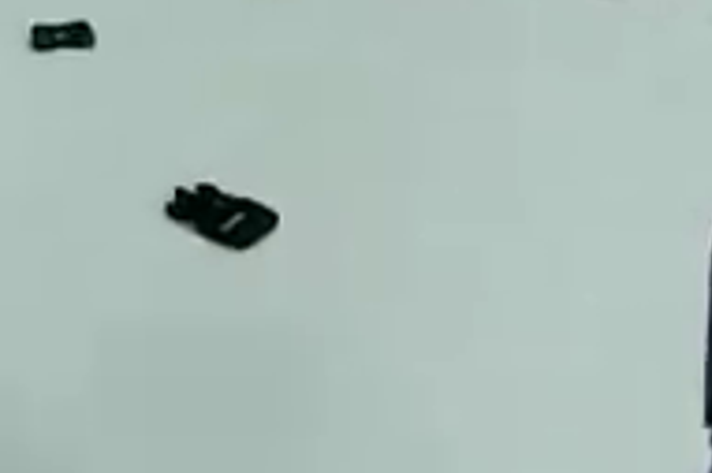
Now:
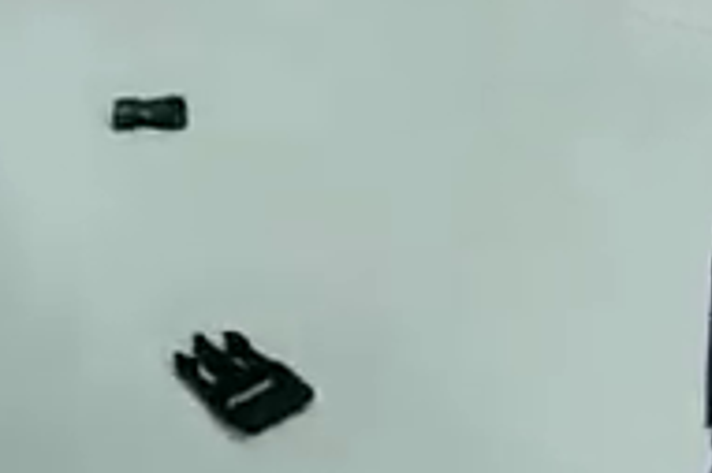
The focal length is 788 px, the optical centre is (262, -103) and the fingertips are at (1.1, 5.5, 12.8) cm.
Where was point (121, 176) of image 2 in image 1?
[48, 99]
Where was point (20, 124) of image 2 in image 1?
out of view
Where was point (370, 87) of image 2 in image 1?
[243, 20]
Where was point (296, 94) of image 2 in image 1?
[182, 27]
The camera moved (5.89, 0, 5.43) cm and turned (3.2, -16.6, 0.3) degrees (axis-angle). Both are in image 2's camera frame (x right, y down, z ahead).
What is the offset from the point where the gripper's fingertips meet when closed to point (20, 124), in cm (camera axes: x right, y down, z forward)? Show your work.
Same point in image 1: out of view, so can't triangulate
Depth ≈ 29.4 cm
Right of the camera ≈ -9.6 cm
Down from the camera ≈ 9.1 cm
From the fingertips = (right, down, depth) − fingertips = (-9.6, 9.1, 29.4) − (1.1, 5.5, 12.8) = (-10.7, 3.6, 16.6) cm
Between the fingers? no
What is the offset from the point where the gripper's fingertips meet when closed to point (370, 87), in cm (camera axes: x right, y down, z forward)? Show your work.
Same point in image 1: (243, 20)
Lens distortion: small
With the camera's turn undone = (243, 20) rotated by (-3.2, 16.6, -0.3) degrees = (478, 71)
Parallax in x = 478 − 370 = 108 px
Pixels from centre = 478 − 262 = 216 px
Depth = (focal length × move right − pixels from centre × move ahead) / parallax = (788 × 5.89 − 216 × 5.43) / 108 = (4641.32 − 1172.88) / 108 = 3468.44 / 108 = 32.1 cm
Right of the camera ≈ 4.5 cm
Down from the camera ≈ 8.0 cm
From the fingertips = (right, down, depth) − fingertips = (4.5, 8.0, 32.1) − (1.1, 5.5, 12.8) = (3.4, 2.5, 19.3) cm
Between the fingers? no
